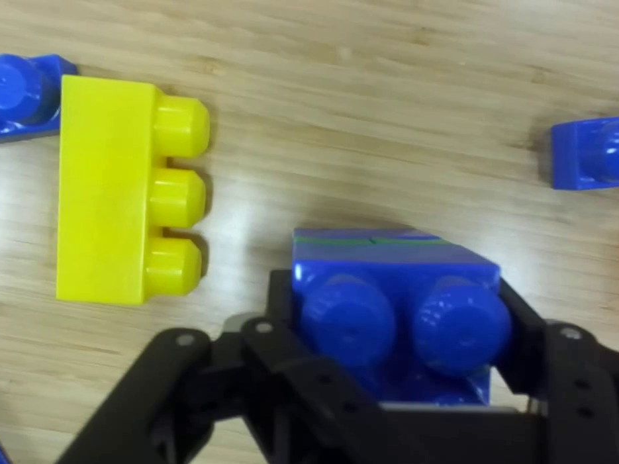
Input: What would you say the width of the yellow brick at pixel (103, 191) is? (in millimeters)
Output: 63 millimeters
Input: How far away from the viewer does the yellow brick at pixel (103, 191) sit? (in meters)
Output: 0.211 meters
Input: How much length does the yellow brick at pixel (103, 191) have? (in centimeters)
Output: 9.6 centimeters
